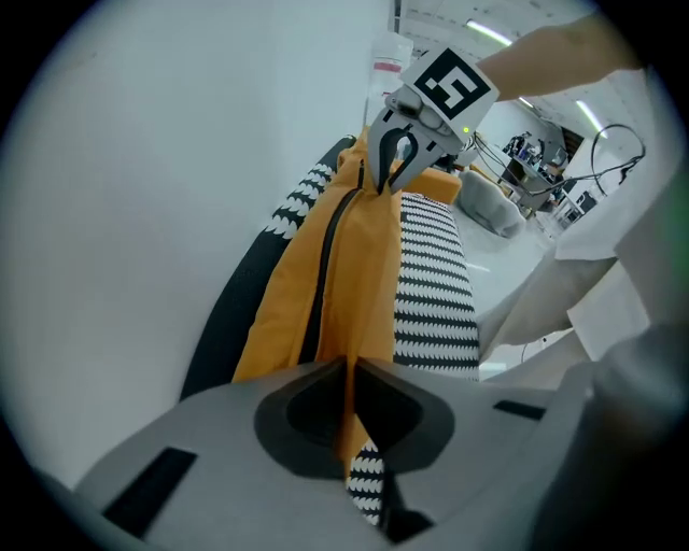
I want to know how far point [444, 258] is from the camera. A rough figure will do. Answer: 60 cm
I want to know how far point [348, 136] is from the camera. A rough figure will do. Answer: 60 cm
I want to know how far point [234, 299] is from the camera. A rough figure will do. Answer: 20 cm
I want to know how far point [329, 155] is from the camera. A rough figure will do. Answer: 46 cm
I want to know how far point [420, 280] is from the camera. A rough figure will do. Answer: 54 cm
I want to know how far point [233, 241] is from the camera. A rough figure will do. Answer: 21 cm
